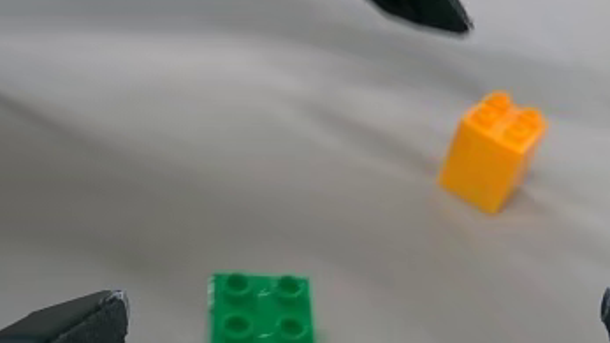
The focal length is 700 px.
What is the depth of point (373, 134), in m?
0.335
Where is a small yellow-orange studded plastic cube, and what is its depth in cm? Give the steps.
Pixel: (494, 143)
Endpoints: (466, 200), (513, 105)
Span in the image = sqrt((513 - 466)^2 + (200 - 105)^2) = 106 px
Real span: about 4.5 cm
Depth = focal length * real span / span in the image = 700 * 4.5 / 106 = 29.7 cm
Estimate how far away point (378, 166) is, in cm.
31.8
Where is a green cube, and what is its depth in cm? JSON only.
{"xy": [261, 315], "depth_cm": 20.4}
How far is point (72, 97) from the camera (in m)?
0.318
